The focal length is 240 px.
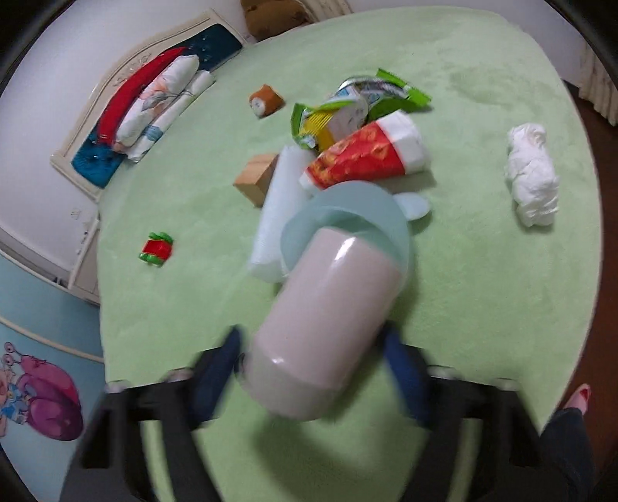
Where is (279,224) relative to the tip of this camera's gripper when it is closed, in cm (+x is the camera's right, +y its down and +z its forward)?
(-1.9, -6.1, 0.6)

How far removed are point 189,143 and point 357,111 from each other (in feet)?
1.548

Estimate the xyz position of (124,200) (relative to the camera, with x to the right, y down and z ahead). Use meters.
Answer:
(-0.639, -0.230, 0.601)

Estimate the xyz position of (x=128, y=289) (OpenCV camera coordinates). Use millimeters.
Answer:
(-270, 33, 273)

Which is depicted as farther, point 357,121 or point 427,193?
point 357,121

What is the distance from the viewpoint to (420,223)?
0.128 metres

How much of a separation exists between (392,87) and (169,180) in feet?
1.354

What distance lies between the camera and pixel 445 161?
13.6 cm

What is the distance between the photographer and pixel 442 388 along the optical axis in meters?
0.062

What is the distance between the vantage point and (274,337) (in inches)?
3.36

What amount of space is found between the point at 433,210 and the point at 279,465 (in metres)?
0.179

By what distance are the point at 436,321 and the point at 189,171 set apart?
0.405 metres

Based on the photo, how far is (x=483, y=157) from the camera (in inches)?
4.85

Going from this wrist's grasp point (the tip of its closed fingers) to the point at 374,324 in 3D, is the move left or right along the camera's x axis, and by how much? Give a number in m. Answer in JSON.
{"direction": "right", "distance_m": 0.023}

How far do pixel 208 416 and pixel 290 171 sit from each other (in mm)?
152

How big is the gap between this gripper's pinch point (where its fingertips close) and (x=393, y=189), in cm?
10.4

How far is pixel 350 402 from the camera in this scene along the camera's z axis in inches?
4.18

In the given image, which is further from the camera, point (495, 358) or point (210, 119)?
point (210, 119)

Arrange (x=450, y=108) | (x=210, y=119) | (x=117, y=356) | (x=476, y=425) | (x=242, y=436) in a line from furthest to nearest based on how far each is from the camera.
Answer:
1. (x=210, y=119)
2. (x=117, y=356)
3. (x=450, y=108)
4. (x=242, y=436)
5. (x=476, y=425)

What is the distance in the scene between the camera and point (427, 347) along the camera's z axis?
0.102 m

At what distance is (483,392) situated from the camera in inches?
2.35

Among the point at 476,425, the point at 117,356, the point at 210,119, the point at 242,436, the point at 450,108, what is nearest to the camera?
the point at 476,425

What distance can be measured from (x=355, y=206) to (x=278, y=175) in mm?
83

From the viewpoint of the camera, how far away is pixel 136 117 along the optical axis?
75.2cm

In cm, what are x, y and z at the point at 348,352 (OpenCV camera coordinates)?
(1.4, 3.2, 8.5)

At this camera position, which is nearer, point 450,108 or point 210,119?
point 450,108

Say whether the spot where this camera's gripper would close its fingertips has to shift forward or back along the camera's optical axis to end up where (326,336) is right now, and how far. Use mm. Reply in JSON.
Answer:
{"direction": "back", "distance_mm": 47}
